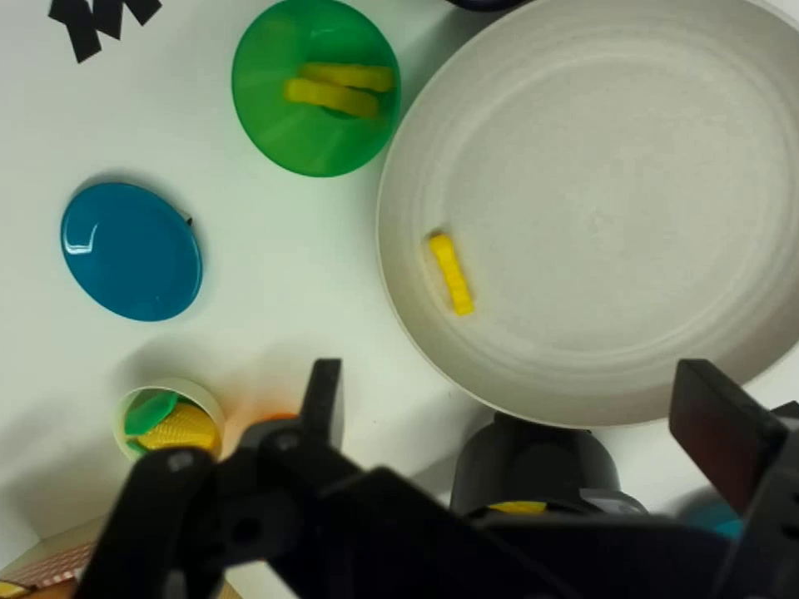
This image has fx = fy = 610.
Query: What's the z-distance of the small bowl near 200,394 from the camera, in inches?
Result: That's 16.7 in.
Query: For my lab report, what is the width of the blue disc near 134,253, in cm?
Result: About 9.9 cm across.
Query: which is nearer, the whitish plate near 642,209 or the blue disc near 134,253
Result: Pretty sure it's the whitish plate.
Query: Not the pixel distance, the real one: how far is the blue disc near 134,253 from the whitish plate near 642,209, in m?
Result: Somewhere around 0.315 m.
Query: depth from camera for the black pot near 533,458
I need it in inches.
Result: 14.7 in or so.
